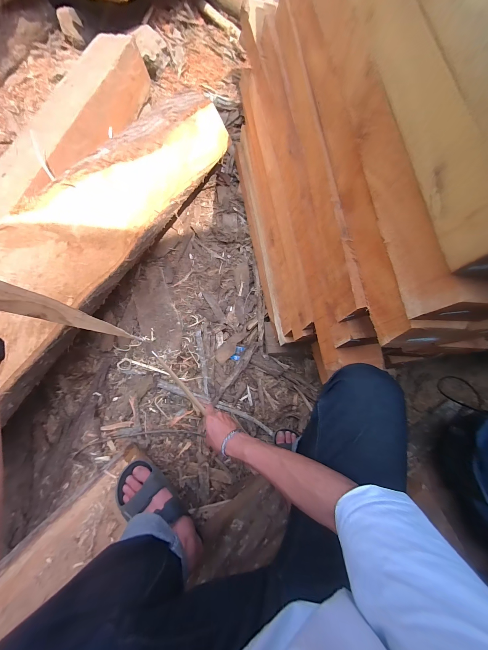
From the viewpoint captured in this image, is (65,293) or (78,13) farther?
(78,13)

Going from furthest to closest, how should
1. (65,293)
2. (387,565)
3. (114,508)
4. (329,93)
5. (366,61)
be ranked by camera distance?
1. (65,293)
2. (114,508)
3. (329,93)
4. (366,61)
5. (387,565)

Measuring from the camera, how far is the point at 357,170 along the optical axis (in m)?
0.399

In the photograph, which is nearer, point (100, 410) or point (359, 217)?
point (359, 217)

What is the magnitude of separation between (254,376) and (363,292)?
0.591m

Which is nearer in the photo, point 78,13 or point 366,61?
point 366,61

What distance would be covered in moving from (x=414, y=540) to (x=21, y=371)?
2.603ft

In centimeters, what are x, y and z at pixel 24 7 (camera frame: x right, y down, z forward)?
(-98.5, -142.6, 109.4)

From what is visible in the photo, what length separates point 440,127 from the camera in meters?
0.268

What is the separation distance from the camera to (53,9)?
1.188 metres

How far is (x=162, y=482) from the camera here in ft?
1.910

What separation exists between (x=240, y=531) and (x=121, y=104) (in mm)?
1686

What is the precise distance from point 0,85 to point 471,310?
192.6cm

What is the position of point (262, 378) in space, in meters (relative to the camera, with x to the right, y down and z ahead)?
(0.067, 0.200, 0.905)

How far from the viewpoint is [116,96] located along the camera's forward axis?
1034 mm

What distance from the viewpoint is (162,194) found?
83.3 centimetres

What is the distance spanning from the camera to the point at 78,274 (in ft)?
2.206

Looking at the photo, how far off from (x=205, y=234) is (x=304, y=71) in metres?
0.617

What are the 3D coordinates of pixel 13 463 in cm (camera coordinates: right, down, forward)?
(-68.8, 41.4, 72.8)

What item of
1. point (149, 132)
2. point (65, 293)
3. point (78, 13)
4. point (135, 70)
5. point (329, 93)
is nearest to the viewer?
point (329, 93)

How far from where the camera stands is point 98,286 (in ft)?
2.315

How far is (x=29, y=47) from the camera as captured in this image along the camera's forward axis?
1.184 m

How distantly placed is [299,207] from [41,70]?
5.089ft
